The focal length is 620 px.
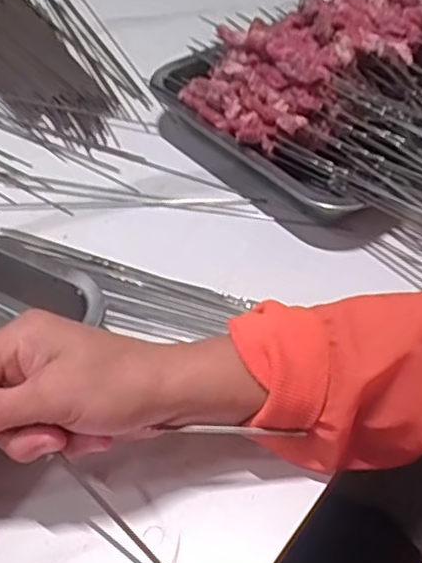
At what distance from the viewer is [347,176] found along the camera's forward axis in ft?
1.63

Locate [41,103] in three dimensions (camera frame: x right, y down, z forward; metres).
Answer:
(-0.162, -0.169, 0.660)

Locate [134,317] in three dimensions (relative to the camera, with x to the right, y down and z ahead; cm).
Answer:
(-5.4, 2.8, 45.7)

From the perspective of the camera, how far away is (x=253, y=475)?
1.185 feet

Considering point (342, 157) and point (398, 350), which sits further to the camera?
point (342, 157)

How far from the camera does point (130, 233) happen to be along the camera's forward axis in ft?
1.72

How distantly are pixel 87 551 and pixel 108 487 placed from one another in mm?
40

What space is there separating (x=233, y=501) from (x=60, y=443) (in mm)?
110

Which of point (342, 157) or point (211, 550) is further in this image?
point (342, 157)

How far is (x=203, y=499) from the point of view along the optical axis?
1.162 ft

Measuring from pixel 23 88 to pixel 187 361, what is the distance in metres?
0.46

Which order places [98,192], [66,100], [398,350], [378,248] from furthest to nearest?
[66,100]
[98,192]
[378,248]
[398,350]

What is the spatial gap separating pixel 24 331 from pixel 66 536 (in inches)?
4.83

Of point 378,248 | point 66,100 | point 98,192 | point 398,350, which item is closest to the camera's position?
point 398,350

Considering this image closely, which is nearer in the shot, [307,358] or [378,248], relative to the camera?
[307,358]

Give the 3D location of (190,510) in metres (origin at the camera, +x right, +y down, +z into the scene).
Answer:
(-0.012, 0.133, 0.350)

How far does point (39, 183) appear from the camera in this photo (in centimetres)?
57.3

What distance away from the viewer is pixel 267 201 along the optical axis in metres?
0.54

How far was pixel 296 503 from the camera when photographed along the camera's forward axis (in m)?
0.35

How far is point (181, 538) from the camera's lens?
1.107ft

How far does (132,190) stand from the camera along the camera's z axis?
22.16 inches

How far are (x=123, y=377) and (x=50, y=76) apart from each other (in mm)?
472

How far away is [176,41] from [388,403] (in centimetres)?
50.6
